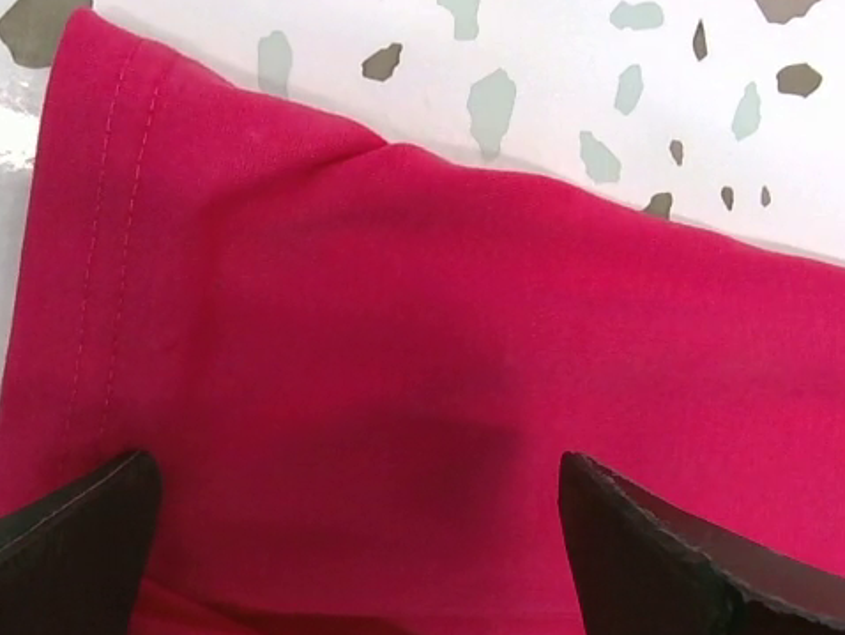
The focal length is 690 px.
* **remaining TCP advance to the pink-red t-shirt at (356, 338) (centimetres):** 2.3
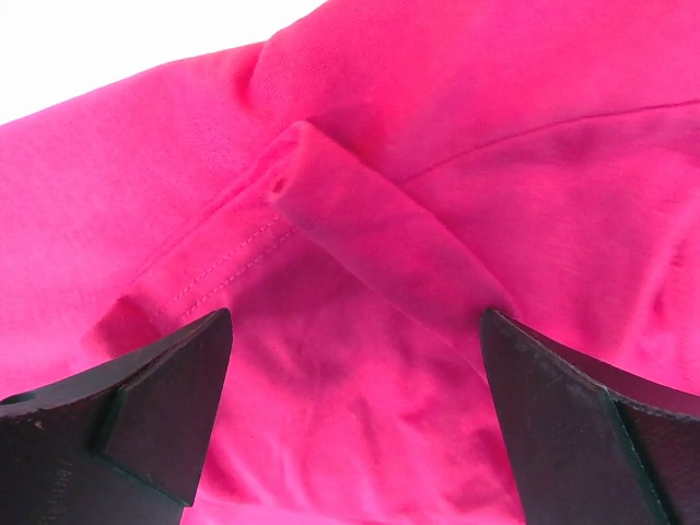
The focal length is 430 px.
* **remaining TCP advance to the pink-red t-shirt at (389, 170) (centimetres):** 2.6
